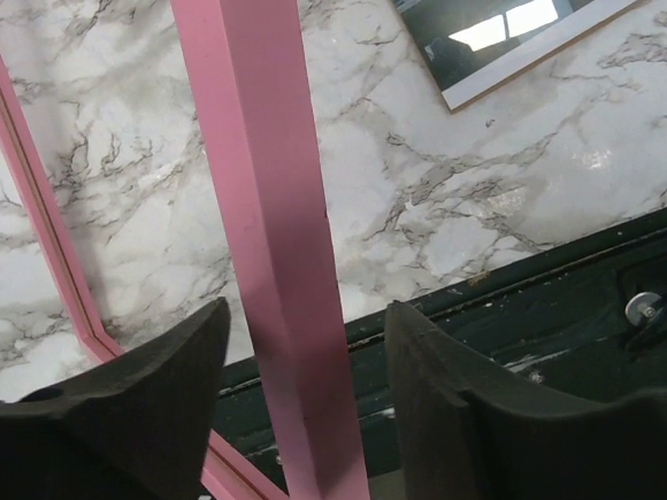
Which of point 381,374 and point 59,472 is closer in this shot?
point 59,472

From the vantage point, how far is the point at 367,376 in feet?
1.29

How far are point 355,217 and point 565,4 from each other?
20.3cm

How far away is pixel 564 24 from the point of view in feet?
1.00

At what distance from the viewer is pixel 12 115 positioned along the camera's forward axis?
335 millimetres

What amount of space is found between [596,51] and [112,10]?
35.1 cm

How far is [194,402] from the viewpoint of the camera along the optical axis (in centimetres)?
10.2

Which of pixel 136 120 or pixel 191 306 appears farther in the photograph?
pixel 191 306

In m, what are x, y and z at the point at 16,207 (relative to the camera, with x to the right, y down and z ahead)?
(-0.276, -0.037, 0.386)

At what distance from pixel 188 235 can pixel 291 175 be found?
0.29 m

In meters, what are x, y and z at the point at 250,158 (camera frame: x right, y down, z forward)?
(-0.019, -0.021, 0.105)

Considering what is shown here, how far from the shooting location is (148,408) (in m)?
0.08

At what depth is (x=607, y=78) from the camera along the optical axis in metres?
0.31

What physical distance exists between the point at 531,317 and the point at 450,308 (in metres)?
0.07

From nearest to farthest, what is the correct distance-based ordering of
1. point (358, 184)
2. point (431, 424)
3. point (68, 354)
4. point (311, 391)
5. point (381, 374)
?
point (431, 424)
point (311, 391)
point (358, 184)
point (381, 374)
point (68, 354)

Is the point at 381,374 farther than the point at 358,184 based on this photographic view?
Yes

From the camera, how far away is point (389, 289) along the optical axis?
14.55 inches

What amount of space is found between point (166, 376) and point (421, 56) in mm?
301

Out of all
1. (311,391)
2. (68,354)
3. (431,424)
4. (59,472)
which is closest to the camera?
(59,472)

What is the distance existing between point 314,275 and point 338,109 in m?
0.24

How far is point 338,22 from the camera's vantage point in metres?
0.32

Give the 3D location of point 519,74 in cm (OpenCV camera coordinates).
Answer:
(13.0, -12.3, 31.6)

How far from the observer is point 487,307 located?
36.6 centimetres
